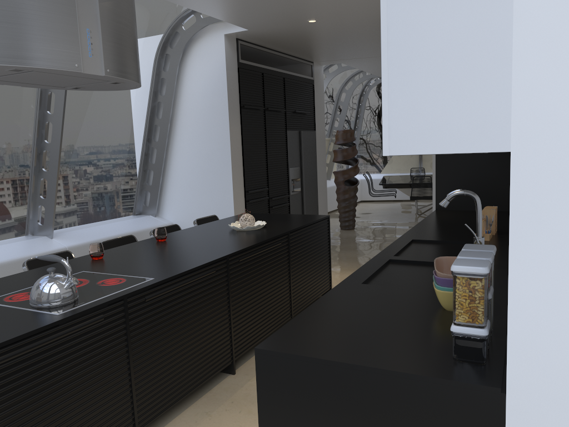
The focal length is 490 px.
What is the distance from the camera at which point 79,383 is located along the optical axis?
2.26 metres

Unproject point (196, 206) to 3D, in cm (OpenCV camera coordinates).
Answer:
(-112, -9, 632)

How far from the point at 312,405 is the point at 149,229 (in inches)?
190

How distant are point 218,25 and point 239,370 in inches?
160

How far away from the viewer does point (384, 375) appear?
5.07 feet

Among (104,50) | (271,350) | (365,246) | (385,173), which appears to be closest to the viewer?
(271,350)

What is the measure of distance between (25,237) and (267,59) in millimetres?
4318

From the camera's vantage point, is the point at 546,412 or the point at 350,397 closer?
the point at 546,412

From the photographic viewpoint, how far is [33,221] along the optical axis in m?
5.25

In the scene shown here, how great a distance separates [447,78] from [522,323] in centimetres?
70

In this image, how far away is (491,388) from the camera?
1.41 m

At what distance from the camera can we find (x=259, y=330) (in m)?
3.76

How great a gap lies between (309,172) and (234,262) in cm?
468

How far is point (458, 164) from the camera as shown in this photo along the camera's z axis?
4.90 meters

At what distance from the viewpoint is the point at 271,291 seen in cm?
393

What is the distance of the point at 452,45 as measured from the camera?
1.33 metres

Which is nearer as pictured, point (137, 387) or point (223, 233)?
point (137, 387)

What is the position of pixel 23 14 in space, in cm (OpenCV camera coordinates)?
(-109, -83, 206)

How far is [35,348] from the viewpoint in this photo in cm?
205

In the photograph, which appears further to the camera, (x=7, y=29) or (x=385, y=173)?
(x=385, y=173)

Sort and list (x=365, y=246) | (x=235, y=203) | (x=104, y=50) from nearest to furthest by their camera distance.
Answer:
(x=104, y=50)
(x=235, y=203)
(x=365, y=246)

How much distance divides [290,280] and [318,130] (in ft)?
14.7

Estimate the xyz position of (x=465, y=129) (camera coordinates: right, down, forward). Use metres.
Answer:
(0.49, -0.23, 1.34)
